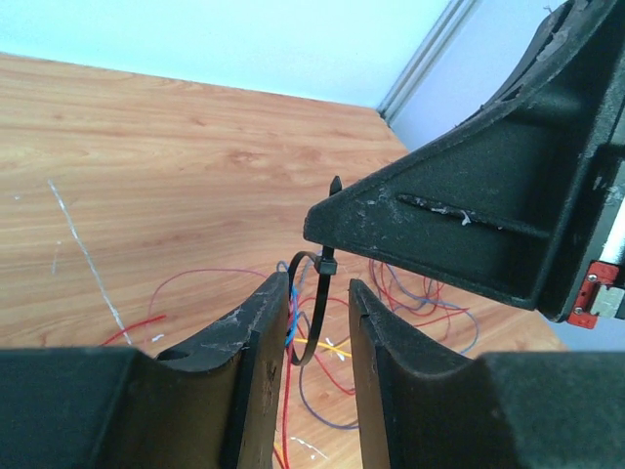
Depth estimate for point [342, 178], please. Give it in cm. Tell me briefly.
The distance between the lens and point [342, 178] is 55.0 cm.
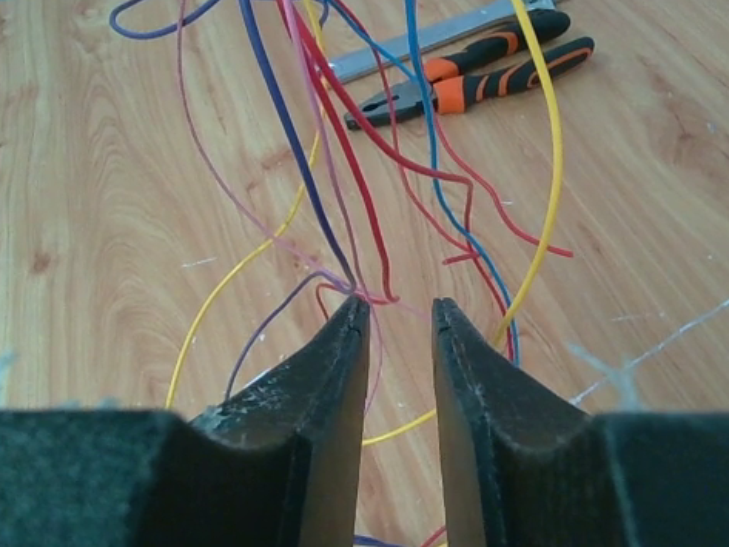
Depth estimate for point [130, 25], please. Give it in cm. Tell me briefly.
The distance between the lens and point [130, 25] is 53.7 cm.
